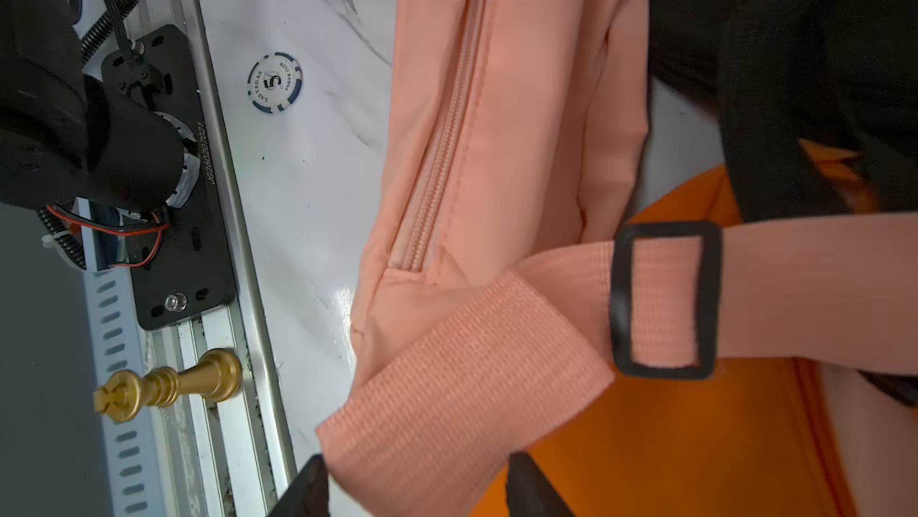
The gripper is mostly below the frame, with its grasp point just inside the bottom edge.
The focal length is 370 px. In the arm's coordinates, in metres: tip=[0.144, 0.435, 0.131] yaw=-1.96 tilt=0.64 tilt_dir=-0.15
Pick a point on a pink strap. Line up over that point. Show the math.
Pink strap: pixel (836, 290)
Where the gripper would land: (455, 399)
Offset right in the picture: about 0.103 m
Offset up in the picture: about 0.044 m
Picture right, in the arm's axes = (cos(yaw), sin(yaw)) = (cos(-1.96), sin(-1.96)) = (-0.379, -0.925)
Picture up, in the arm's axes = (-sin(yaw), cos(yaw)) = (0.925, -0.379)
Move = offset right * picture right + offset up * picture up = 0.103 * (-0.379, -0.925) + 0.044 * (0.925, -0.379) = (0.002, -0.112) m
New position = tip + move = (0.144, 0.435) + (0.002, -0.112) = (0.146, 0.323) m
Length of the move = sqrt(0.002^2 + (-0.112)^2) = 0.112 m
Lined up already (within 0.02 m)? 0.112 >= 0.02, so no
